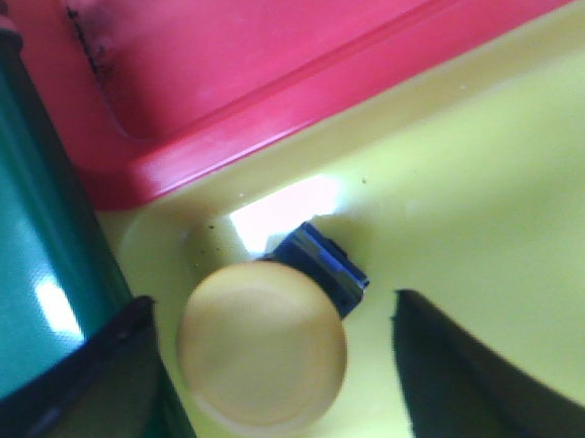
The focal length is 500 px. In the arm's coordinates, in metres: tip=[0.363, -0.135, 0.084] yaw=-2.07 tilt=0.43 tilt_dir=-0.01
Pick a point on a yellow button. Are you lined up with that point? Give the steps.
Yellow button: pixel (261, 339)
Where the gripper would land: (285, 332)
Error right in the image ≈ -0.003 m
Error up in the image ≈ 0.001 m
Image right, in the arm's axes = (cos(yaw), sin(yaw)) = (cos(-2.07), sin(-2.07)) = (-0.479, -0.878)
Image up, in the arm's axes = (-sin(yaw), cos(yaw)) = (0.878, -0.479)
Move = error right * image right + error up * image up = -0.003 * (-0.479, -0.878) + 0.001 * (0.878, -0.479) = (0.002, 0.002) m
Target = tip + move = (0.363, -0.135) + (0.002, 0.002) = (0.365, -0.133) m
Length of the move = sqrt(0.002^2 + 0.002^2) = 0.003 m
Lined up (within 0.02 m)? 0.003 < 0.02, so yes
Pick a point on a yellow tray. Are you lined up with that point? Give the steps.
Yellow tray: pixel (454, 182)
Where the gripper would land: (285, 332)
Error right in the image ≈ 0.047 m
Error up in the image ≈ 0.036 m
Image right, in the arm's axes = (cos(yaw), sin(yaw)) = (cos(-2.07), sin(-2.07)) = (-0.479, -0.878)
Image up, in the arm's axes = (-sin(yaw), cos(yaw)) = (0.878, -0.479)
Move = error right * image right + error up * image up = 0.047 * (-0.479, -0.878) + 0.036 * (0.878, -0.479) = (0.009, -0.059) m
Target = tip + move = (0.363, -0.135) + (0.009, -0.059) = (0.372, -0.194) m
Length of the move = sqrt(0.009^2 + (-0.059)^2) = 0.060 m
Lined up (within 0.02 m)? 0.060 >= 0.02, so no
